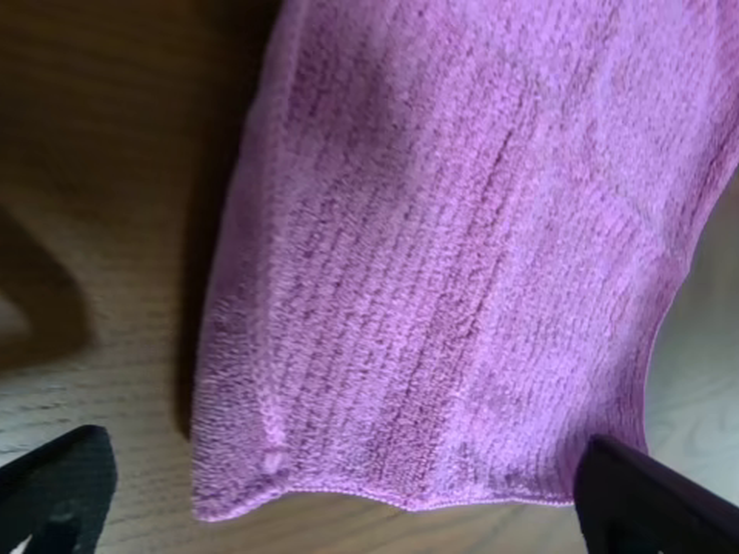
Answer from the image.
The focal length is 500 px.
### Which way is the fluffy purple terry cloth near (496,143), left or right of the gripper jaws?
1) left
2) right
2) right

### Approach-axis distance from fingertips to the fluffy purple terry cloth near (496,143), please.
1) 0.108 m
2) 0.059 m
1) 0.108 m

### Determine, in the wrist camera frame, whether the TCP must shift up or down to point straight at the fluffy purple terry cloth near (496,143).
1) up
2) down
1) up

